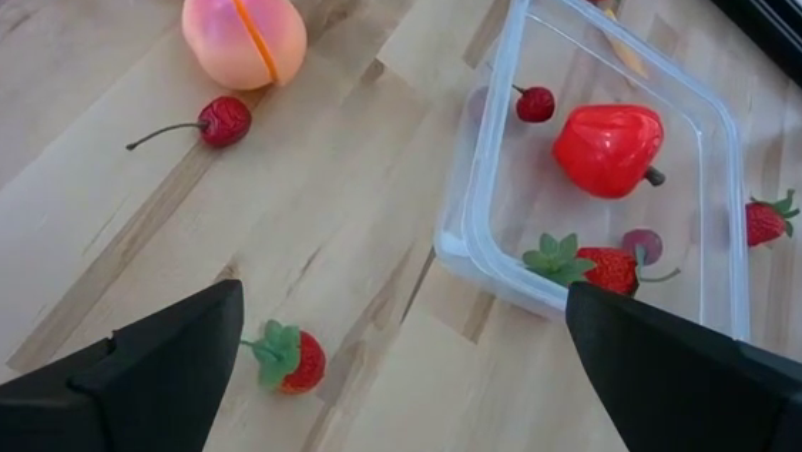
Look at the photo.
**Hey, the gripper's getting a bit close to the small strawberry at [291, 361] — which way should it scoot sideways to back off?**
Right.

**Which lateral direction increases the gripper's distance from the stemmed cherry at [222, 120]?**
Right.

**Tell me whether the stemmed cherry at [222, 120] needs to go down or up in the image to reach the small strawberry at [291, 361].**
Down.

